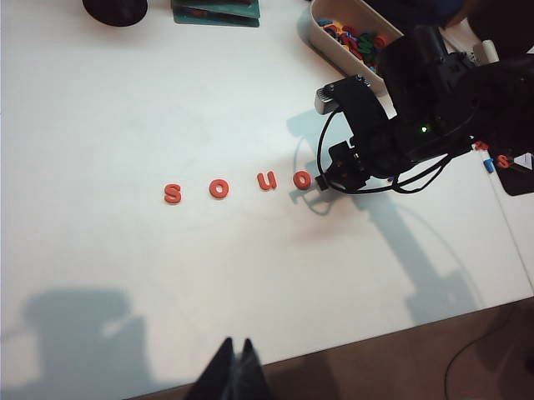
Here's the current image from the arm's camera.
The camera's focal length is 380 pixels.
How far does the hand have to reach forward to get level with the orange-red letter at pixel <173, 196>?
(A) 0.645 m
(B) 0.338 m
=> (B)
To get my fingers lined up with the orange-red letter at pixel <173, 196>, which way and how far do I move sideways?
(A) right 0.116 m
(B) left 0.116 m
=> (B)
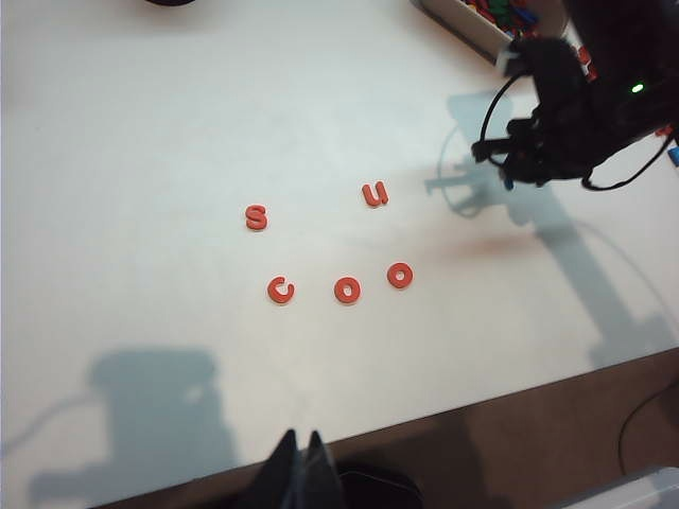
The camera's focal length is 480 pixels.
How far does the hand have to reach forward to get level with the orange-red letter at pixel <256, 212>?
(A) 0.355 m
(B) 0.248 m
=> (A)
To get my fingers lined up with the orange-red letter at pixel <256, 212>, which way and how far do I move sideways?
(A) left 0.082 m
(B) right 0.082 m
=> (A)
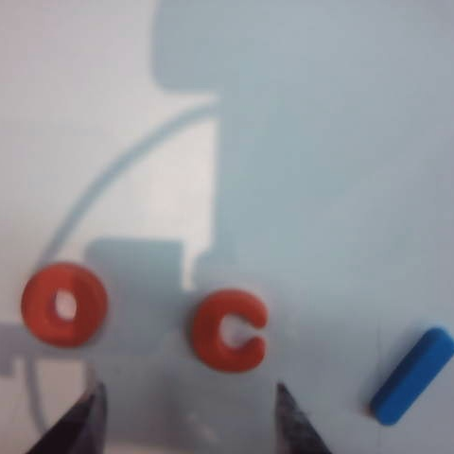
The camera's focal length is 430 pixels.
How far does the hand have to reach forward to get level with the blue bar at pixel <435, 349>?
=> 0.024 m
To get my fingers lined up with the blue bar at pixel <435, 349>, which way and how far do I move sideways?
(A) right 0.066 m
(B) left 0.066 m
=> (A)
